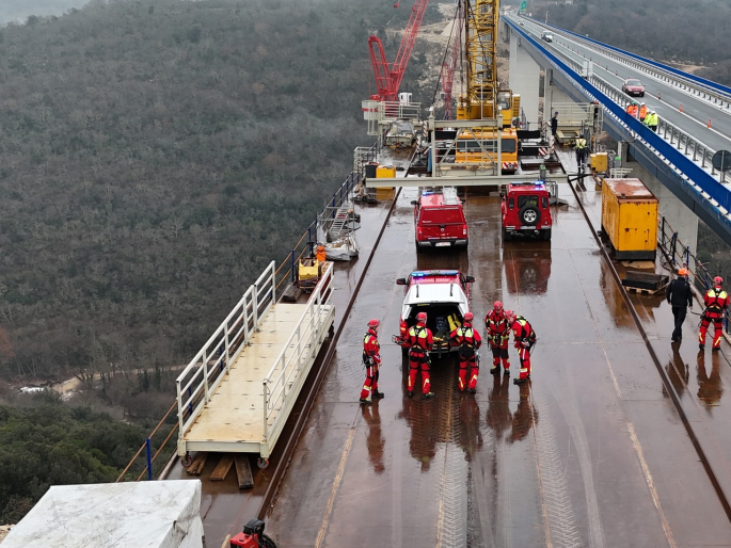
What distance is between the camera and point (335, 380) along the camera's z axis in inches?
731

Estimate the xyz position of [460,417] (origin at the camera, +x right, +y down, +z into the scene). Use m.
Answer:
(1.89, 2.85, 16.35)

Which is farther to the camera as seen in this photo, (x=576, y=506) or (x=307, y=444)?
(x=307, y=444)

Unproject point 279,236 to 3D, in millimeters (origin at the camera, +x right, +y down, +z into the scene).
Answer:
(-7907, -3508, 78092)

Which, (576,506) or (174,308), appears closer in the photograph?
(576,506)

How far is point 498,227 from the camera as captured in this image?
103ft

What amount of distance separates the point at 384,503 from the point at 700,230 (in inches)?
2794

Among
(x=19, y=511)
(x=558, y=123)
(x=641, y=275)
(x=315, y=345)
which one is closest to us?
(x=315, y=345)

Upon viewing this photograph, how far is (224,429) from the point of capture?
15.0 meters

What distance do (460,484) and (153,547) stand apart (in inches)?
258

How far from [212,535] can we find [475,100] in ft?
169

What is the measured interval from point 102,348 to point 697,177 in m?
44.0

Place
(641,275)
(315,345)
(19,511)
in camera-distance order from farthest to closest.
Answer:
(19,511), (641,275), (315,345)

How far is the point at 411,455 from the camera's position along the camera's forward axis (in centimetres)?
1503

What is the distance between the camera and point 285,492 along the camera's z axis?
14.1m

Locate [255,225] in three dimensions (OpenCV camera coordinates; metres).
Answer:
(-10.19, -4.55, 79.27)

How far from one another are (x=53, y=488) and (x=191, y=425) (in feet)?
17.1

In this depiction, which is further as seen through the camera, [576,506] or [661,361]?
[661,361]

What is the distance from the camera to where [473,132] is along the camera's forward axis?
3831 cm

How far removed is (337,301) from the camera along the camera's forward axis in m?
23.9

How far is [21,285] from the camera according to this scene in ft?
223

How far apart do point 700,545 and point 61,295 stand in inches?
2432

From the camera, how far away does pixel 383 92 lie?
221ft
